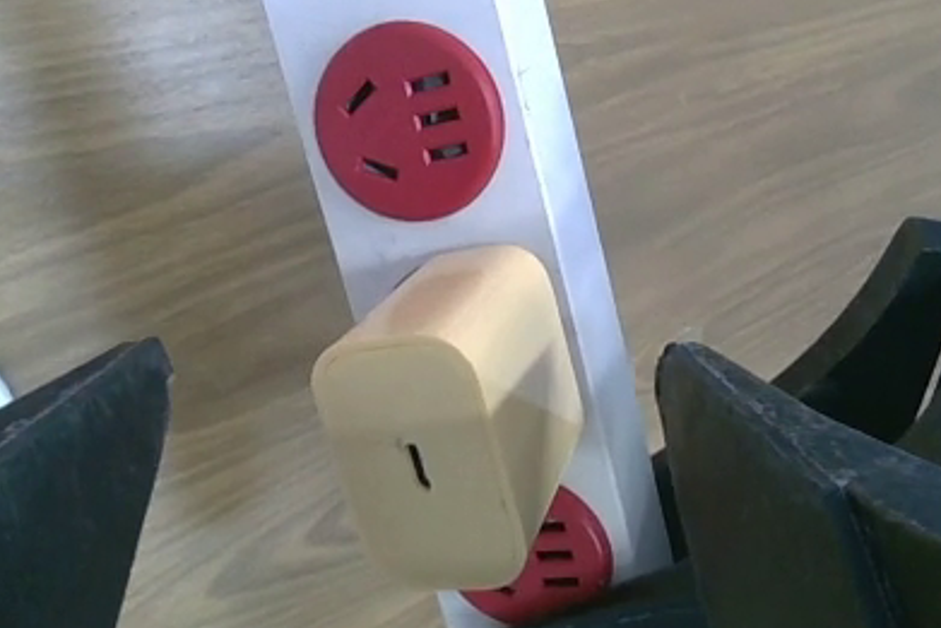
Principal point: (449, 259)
Estimate the position of the plug with respect to the gripper's fingertips: three numbers x, y, z in centimetres, camera axes x forward, y left, z up.
(-1.4, -0.5, -0.3)
